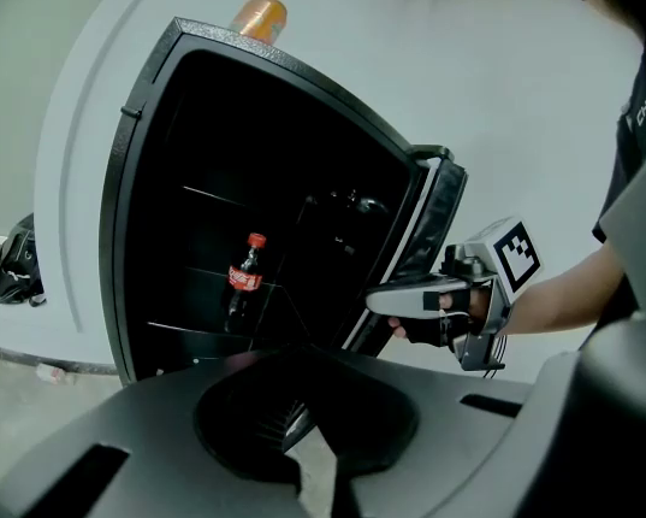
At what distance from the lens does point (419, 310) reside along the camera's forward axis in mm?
152

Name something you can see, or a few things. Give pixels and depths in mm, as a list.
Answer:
- cola bottle [247,278]: 292 mm

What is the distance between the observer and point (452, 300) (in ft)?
0.497

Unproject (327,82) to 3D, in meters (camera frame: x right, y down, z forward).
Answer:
(0.010, -0.190, 0.149)

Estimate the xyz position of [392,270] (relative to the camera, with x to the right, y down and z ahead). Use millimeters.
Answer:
(105, 17, 267)

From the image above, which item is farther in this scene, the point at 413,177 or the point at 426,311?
the point at 413,177

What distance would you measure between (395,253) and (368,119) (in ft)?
0.655

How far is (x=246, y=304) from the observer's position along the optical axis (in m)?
0.322

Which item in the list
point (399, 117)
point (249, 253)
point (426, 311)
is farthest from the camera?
point (399, 117)

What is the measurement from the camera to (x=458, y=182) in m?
0.219

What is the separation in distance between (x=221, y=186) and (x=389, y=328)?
46.7cm

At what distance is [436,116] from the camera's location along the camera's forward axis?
51.2cm

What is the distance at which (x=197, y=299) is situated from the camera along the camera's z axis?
314 mm

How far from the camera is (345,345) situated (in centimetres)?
32.3

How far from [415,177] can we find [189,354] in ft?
2.744

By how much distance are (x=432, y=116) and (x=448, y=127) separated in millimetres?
78

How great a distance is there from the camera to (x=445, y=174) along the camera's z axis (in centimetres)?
22.1

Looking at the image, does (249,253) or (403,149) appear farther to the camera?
(249,253)
